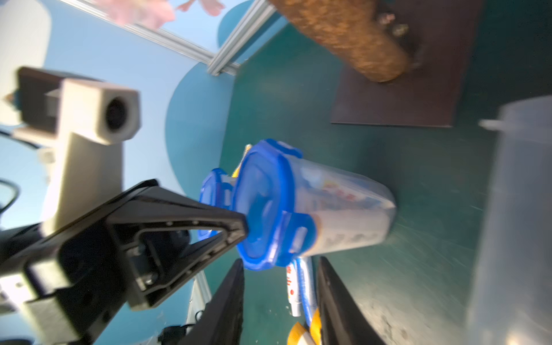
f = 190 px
Question: Is the blue lid at column 263, row 199 sitting left or right of the fingertips?
Answer: Left

Question: The blue lid at column 263, row 199: how far in front of the fingers, along the direction the hand points (mm)?
Answer: About 50 mm

